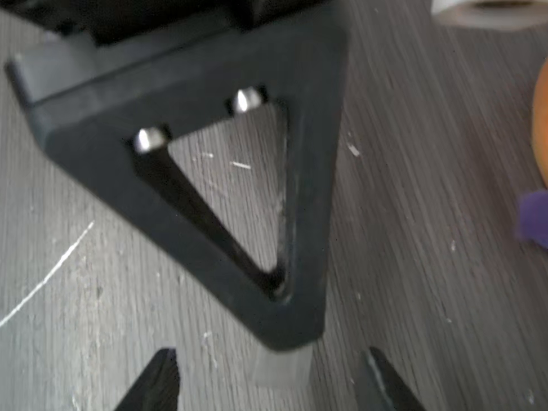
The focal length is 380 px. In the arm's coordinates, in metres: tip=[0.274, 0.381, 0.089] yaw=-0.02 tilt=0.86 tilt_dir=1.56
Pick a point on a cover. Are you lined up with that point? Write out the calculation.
Cover: at (281, 372)
Going straight down, the gripper lands at: (278, 365)
Error right in the image ~ 0.001 m
Error up in the image ~ -0.009 m
Image right, in the arm's axes = (cos(yaw), sin(yaw)) = (cos(-0.02), sin(-0.02)) = (1.000, -0.020)
Image up, in the arm's axes = (-sin(yaw), cos(yaw)) = (0.020, 1.000)
Move = error right * image right + error up * image up = 0.001 * (1.000, -0.020) + (-0.009) * (0.020, 1.000) = (0.001, -0.009) m
Goal = tip + move = (0.274, 0.381) + (0.001, -0.009) = (0.275, 0.372) m
Distance to move = sqrt(0.001**2 + (-0.009)**2) = 0.009 m
Lined up (within 0.02 m)? 0.009 < 0.02, so yes
